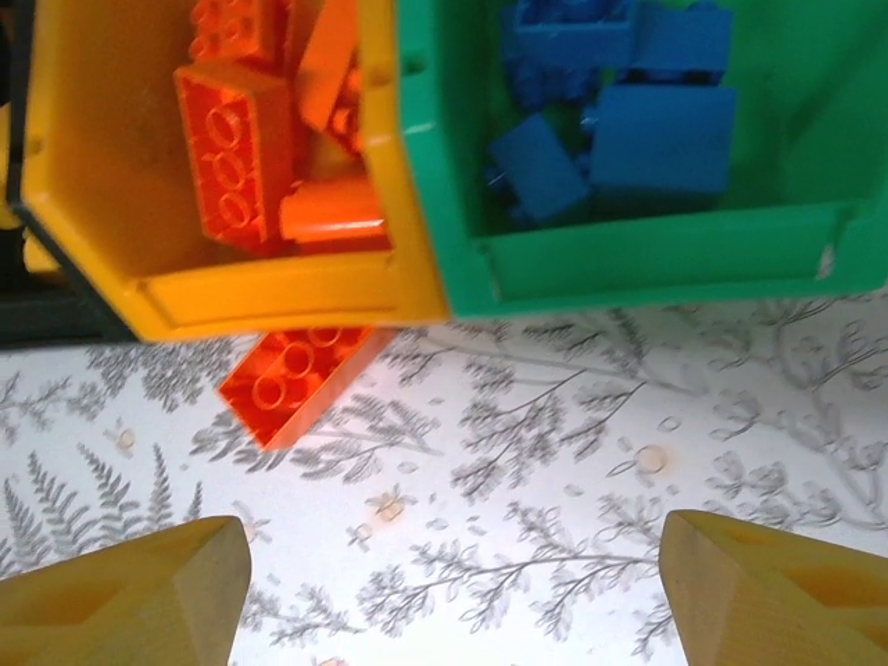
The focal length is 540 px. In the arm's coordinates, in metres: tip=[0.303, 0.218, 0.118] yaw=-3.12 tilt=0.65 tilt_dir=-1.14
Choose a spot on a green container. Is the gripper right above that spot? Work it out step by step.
Green container: pixel (652, 257)
Spot straight below the gripper: (537, 475)
Error right in the image ≈ 0.040 m
Error up in the image ≈ 0.063 m
Image right, in the arm's axes = (cos(yaw), sin(yaw)) = (cos(-3.12), sin(-3.12)) = (-1.000, -0.022)
Image up, in the arm's axes = (-sin(yaw), cos(yaw)) = (0.022, -1.000)
Move = error right × image right + error up × image up = 0.040 × (-1.000, -0.022) + 0.063 × (0.022, -1.000) = (-0.039, -0.064) m
Target = tip + move = (0.303, 0.218) + (-0.039, -0.064) = (0.264, 0.154) m
Length of the move = √((-0.039)² + (-0.064)²) = 0.075 m
Lined up (within 0.02 m)? 0.075 ≥ 0.02, so no
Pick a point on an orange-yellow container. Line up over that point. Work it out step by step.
Orange-yellow container: pixel (278, 299)
Spot straight below the gripper: (537, 475)
Error right in the image ≈ -0.078 m
Error up in the image ≈ 0.061 m
Image right, in the arm's axes = (cos(yaw), sin(yaw)) = (cos(-3.12), sin(-3.12)) = (-1.000, -0.022)
Image up, in the arm's axes = (-sin(yaw), cos(yaw)) = (0.022, -1.000)
Move = error right × image right + error up × image up = -0.078 × (-1.000, -0.022) + 0.061 × (0.022, -1.000) = (0.079, -0.059) m
Target = tip + move = (0.303, 0.218) + (0.079, -0.059) = (0.382, 0.159) m
Length of the move = √(0.079² + (-0.059)²) = 0.099 m
Lined up to begin with (within 0.02 m)? 0.099 ≥ 0.02, so no
